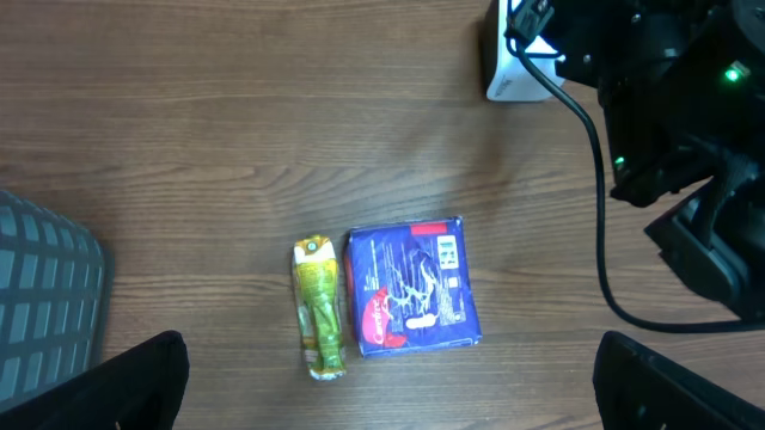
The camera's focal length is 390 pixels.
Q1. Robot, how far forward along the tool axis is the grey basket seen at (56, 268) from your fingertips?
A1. About 189 millimetres

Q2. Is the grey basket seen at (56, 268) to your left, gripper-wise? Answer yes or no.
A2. Yes

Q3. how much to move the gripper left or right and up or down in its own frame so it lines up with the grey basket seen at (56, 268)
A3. Left by 266 millimetres, down by 103 millimetres

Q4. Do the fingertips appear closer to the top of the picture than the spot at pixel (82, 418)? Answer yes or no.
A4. Yes

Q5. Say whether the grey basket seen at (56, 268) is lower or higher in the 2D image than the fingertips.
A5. Higher

